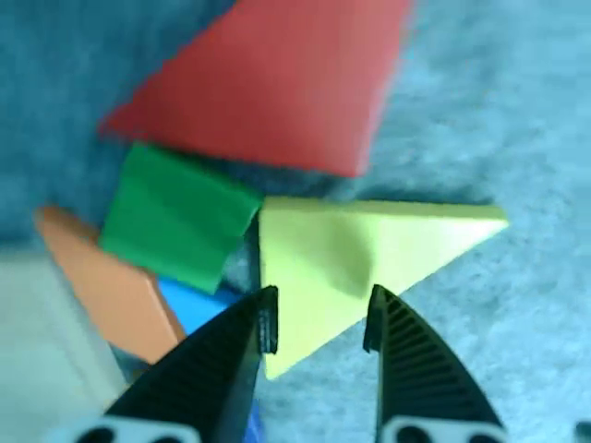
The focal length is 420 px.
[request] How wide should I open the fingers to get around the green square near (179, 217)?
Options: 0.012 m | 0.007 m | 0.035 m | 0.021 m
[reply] 0.035 m
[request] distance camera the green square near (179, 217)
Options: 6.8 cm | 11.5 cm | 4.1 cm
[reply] 11.5 cm
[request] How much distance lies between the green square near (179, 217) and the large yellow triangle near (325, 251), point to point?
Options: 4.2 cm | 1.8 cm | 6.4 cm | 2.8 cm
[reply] 4.2 cm
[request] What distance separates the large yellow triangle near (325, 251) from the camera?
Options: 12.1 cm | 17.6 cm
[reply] 12.1 cm
